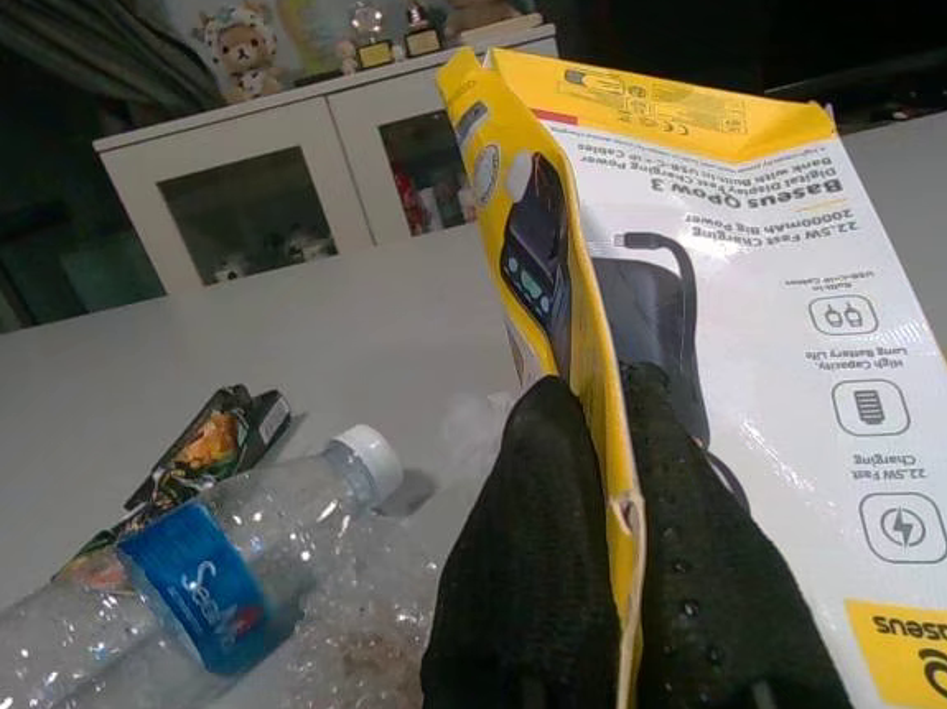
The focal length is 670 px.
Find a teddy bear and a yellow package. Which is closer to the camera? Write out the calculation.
Teddy bear: pixel (239, 37), depth ~ 118.5 cm
Yellow package: pixel (727, 199), depth ~ 15.7 cm
Comparison: 15.7 < 118.5
Closer: yellow package
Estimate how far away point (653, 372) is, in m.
0.090
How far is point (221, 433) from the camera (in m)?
0.318
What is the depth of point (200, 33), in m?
1.225
